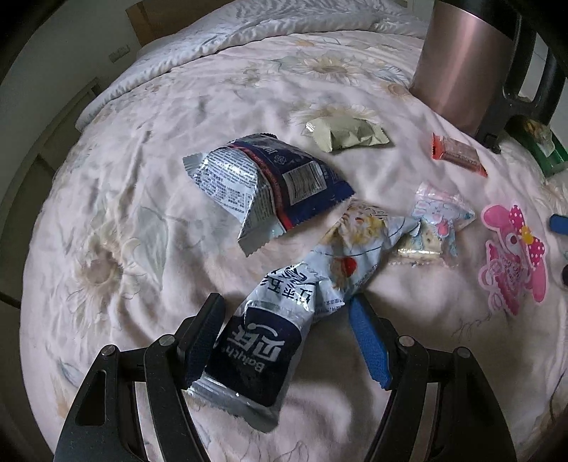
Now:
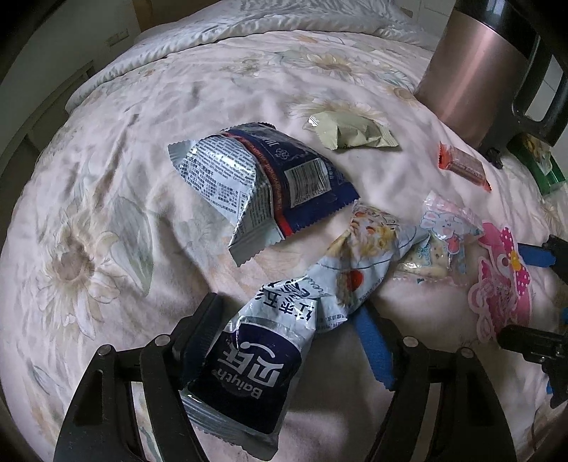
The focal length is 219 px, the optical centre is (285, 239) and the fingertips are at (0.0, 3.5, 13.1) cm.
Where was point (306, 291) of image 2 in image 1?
[303, 276]
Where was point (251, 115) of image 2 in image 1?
[255, 125]
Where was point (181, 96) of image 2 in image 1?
[189, 111]
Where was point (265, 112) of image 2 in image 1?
[267, 121]
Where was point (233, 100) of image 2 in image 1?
[237, 111]
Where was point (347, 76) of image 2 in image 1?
[343, 78]
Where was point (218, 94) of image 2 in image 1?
[223, 106]
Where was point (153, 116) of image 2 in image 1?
[165, 132]
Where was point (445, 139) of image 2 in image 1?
[439, 131]
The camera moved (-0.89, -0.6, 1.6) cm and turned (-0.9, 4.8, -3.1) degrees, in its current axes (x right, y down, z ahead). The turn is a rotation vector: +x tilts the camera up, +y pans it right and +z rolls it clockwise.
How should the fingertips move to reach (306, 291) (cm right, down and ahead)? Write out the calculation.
Same point in image 1: (303, 276)
Lens distortion: small
With the camera's turn undone = (303, 276) rotated by (0.9, -4.8, 3.1) degrees = (283, 273)
Parallax in x = 283 - 306 = -23 px
Pixels from centre = 283 - 285 = -2 px
Depth = (focal length × move right - pixels from centre × move ahead) / parallax = (219 × (-0.89) - (-2) × 1.6) / (-23) = (-194.91 - (-3.2)) / (-23) = -191.71 / (-23) = 8.3 cm
Right of the camera = (x - centre x) × depth / focal length = (306 - 285) × 8.3 / 219 = 0.8 cm
Down from the camera = (y - centre y) × depth / focal length = (291 - 239) × 8.3 / 219 = 2.0 cm
Offset = (right, down, depth) - fingertips = (0.8, 2.0, 8.3) - (0.0, 3.5, 13.1) = (0.8, -1.5, -4.8) cm
Between the fingers? no
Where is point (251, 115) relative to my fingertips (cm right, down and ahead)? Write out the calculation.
Same point in image 1: (255, 125)
Lens distortion: too large to triangulate
Depth ≈ 16.4 cm
Right of the camera ≈ -2.9 cm
Down from the camera ≈ -10.6 cm
Offset = (right, down, depth) - fingertips = (-2.9, -10.6, 16.4) - (0.0, 3.5, 13.1) = (-2.9, -14.1, 3.3) cm
Between the fingers? no
